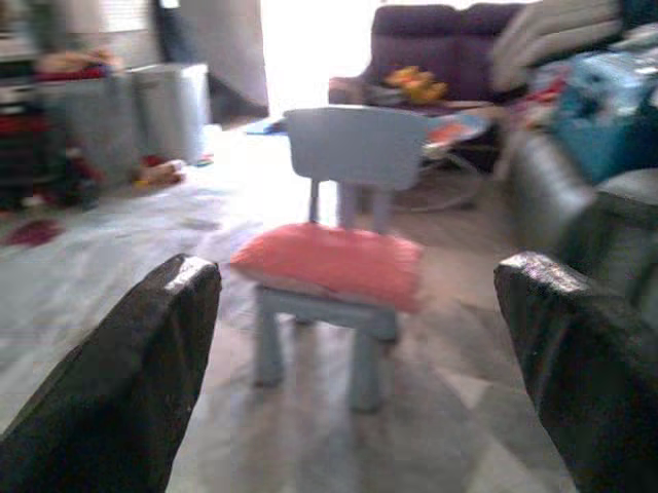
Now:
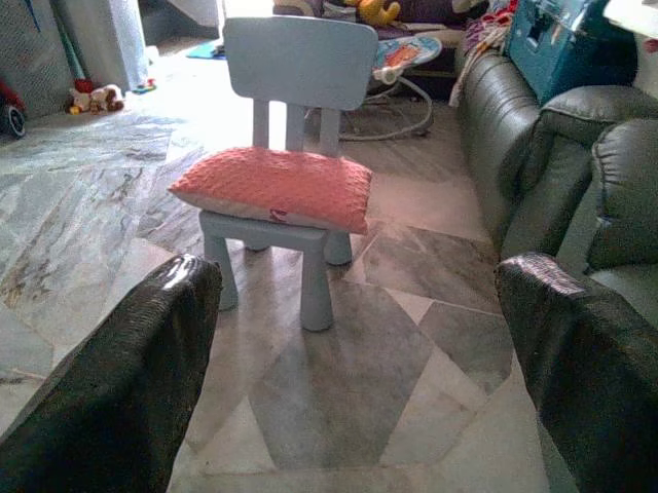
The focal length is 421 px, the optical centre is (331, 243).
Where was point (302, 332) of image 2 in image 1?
[350, 411]
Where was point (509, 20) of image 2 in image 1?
[555, 100]
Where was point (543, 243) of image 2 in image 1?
hidden
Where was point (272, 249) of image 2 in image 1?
[322, 323]
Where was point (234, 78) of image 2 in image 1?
[294, 161]
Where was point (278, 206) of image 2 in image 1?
[330, 283]
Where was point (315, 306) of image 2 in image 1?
[363, 385]
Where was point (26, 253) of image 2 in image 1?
[89, 316]
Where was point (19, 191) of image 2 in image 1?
[88, 257]
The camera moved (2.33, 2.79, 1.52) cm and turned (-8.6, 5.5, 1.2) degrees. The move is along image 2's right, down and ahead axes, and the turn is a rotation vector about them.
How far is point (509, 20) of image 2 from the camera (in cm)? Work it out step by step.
In image 1: (555, 100)
Lens distortion: small
Without the rotation = (555, 100) rotated by (8.6, -5.5, -1.2) degrees = (514, 29)
Shift in y = 29 - 20 = 9 px, too small to triangulate
Estimated depth ≈ 153.2 cm
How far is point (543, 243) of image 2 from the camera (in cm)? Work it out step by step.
In image 1: hidden, so can't triangulate
Estimated depth ≈ 92.5 cm
